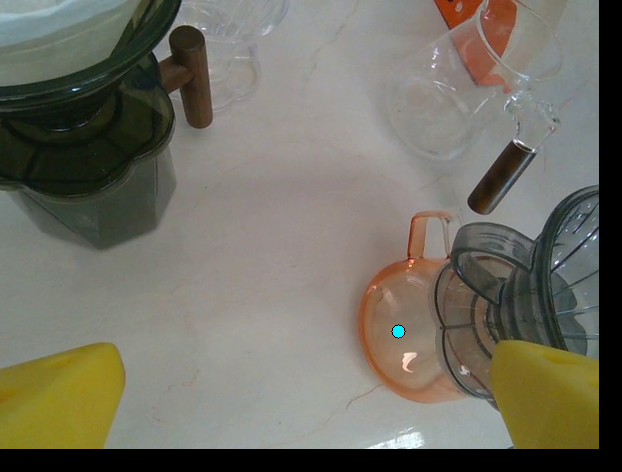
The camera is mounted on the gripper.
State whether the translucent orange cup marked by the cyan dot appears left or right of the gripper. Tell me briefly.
Right, judging by the image.

